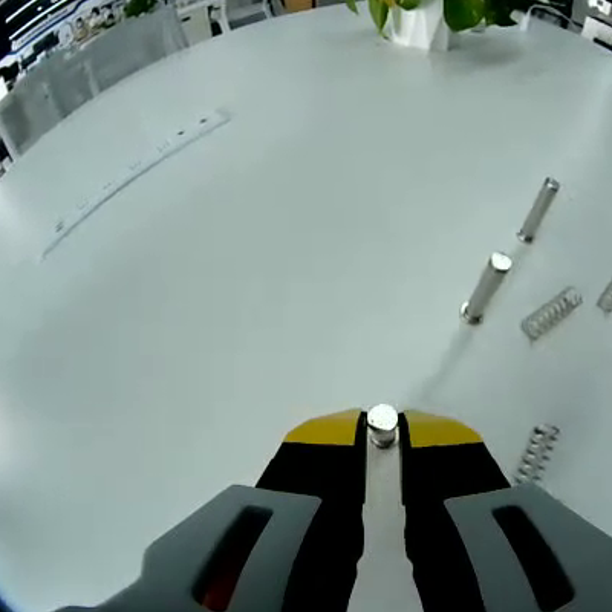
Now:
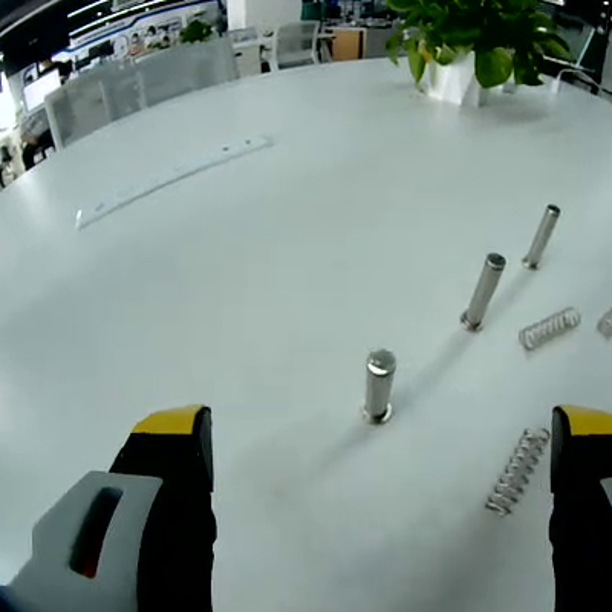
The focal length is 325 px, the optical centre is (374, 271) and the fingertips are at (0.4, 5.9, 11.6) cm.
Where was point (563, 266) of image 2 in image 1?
[558, 237]
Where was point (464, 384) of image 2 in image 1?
[472, 384]
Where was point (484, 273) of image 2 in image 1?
[487, 273]
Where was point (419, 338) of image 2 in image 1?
[422, 336]
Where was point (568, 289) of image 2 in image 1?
[566, 264]
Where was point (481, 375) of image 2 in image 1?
[488, 372]
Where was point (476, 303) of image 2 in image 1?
[477, 298]
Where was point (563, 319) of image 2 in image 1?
[565, 300]
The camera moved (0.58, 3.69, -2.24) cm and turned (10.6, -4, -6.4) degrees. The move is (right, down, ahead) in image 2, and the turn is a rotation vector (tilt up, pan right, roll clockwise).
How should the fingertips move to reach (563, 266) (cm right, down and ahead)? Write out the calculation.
Same point in image 1: (558, 237)
Lens distortion: noticeable, but triangulation still works here
With the camera's turn undone = (558, 237) rotated by (-10.6, 4, 6.4) degrees = (589, 320)
Parallax in y = 320 - 266 = 54 px
Pixels from centre = 320 - 271 = 49 px
Depth = (focal length * move down - pixels from centre * move ahead) / parallax = (325 * 3.69 - 49 * (-2.24)) / 54 = (1199.25 - (-109.76)) / 54 = 1309.01 / 54 = 24.2 cm
Right of the camera: about 16.0 cm
Down from the camera: about -0.4 cm
From the fingertips = (right, down, depth) - fingertips = (16.0, -0.4, 24.2) - (0.4, 5.9, 11.6) = (15.6, -6.3, 12.6) cm
Is that point where the fingertips would close? no
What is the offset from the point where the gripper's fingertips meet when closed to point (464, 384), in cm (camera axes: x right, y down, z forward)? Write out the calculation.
Same point in image 1: (472, 384)
Lens distortion: small
With the camera's turn undone = (472, 384) rotated by (-10.6, 4, 6.4) degrees = (489, 474)
Parallax in y = 474 - 384 = 90 px
Pixels from centre = 474 - 271 = 203 px
Depth = (focal length * move down - pixels from centre * move ahead) / parallax = (325 * 3.69 - 203 * (-2.24)) / 90 = (1199.25 - (-454.72)) / 90 = 1653.97 / 90 = 18.4 cm
Right of the camera: about 5.5 cm
Down from the camera: about 6.9 cm
From the fingertips = (right, down, depth) - fingertips = (5.5, 6.9, 18.4) - (0.4, 5.9, 11.6) = (5.1, 1.0, 6.8) cm
Is that point where the fingertips would close? no
